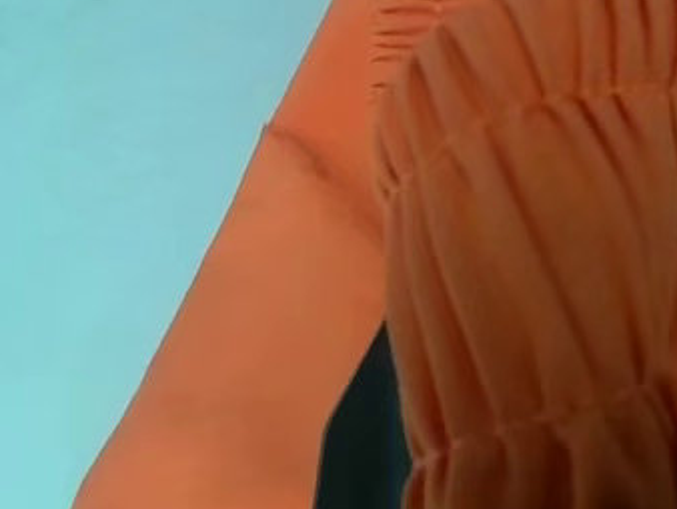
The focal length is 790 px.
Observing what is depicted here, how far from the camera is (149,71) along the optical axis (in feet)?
0.83

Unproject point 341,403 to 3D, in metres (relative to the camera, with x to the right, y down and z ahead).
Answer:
(0.000, 0.013, 0.068)

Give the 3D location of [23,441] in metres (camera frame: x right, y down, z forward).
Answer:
(-0.086, 0.051, 0.226)

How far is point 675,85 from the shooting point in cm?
6.3

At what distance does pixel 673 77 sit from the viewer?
0.06 m

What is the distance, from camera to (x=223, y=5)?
0.25 m

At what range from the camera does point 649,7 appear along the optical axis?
0.06 meters

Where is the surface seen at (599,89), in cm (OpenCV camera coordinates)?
(2.0, -1.3, 6.1)

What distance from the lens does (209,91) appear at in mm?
241

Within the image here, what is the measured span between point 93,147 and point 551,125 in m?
0.21

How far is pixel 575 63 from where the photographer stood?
0.198ft

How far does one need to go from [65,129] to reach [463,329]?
22.5cm

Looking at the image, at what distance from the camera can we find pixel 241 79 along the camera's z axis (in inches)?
9.36

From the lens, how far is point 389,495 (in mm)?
63
